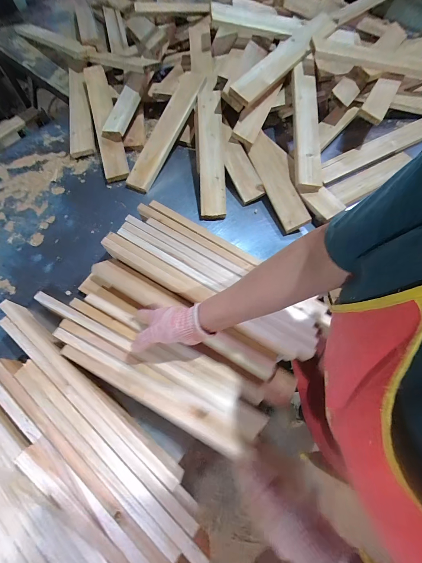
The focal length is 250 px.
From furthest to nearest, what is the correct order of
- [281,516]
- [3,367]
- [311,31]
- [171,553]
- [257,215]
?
[311,31] > [257,215] > [3,367] > [171,553] > [281,516]

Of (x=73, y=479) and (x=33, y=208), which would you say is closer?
(x=73, y=479)

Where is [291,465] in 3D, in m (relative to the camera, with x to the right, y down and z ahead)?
(0.132, 0.300, 0.419)

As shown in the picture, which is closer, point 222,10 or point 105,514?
point 105,514

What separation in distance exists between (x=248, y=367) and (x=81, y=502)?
0.341m

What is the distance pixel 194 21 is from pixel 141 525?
4.897 feet

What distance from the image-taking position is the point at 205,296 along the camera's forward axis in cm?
54.9

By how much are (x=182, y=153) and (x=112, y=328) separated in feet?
2.018

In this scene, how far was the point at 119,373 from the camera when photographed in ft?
1.589

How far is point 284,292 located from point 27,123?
176.7 centimetres

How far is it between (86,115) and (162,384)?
92.0 centimetres

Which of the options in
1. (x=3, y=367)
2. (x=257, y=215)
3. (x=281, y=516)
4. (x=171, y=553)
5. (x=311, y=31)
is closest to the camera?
(x=281, y=516)

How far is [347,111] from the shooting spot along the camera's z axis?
0.854 meters

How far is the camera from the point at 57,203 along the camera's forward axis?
749mm

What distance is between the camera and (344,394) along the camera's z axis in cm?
25.5

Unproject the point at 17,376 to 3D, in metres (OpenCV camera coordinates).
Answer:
(-0.360, 0.176, 0.481)

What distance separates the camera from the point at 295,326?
0.521 meters

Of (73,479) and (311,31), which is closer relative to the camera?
(73,479)

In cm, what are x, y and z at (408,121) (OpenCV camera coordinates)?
(68.4, -55.5, 86.4)

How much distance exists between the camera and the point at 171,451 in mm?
500

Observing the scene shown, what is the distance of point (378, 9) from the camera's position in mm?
992

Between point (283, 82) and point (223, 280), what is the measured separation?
716 mm

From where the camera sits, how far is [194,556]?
0.379 m
